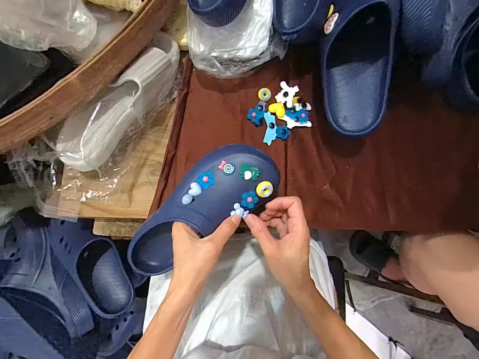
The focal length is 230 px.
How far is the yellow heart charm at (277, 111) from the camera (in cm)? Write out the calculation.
Endpoints: (268, 110), (285, 110)
Real span ≈ 3.1 cm
Span in pixels = 285 - 268 = 17 px
Distance from the camera = focal length · real span / span in pixels = 230 · 3.1 / 17 = 41.9 cm
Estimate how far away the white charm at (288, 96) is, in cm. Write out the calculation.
Endpoints: (296, 85), (287, 107)
Real span ≈ 4.5 cm
Span in pixels = √((296 - 287)² + (107 - 85)²) = 24 px
Distance from the camera = focal length · real span / span in pixels = 230 · 4.5 / 24 = 43.1 cm
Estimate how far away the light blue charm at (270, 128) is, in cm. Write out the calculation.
Endpoints: (269, 111), (268, 145)
Real span ≈ 6.2 cm
Span in pixels = √((269 - 268)² + (145 - 111)²) = 34 px
Distance from the camera = focal length · real span / span in pixels = 230 · 6.2 / 34 = 41.9 cm
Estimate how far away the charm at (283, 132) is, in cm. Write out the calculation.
Endpoints: (283, 125), (283, 140)
Real span ≈ 2.7 cm
Span in pixels = 140 - 125 = 15 px
Distance from the camera = focal length · real span / span in pixels = 230 · 2.7 / 15 = 41.4 cm
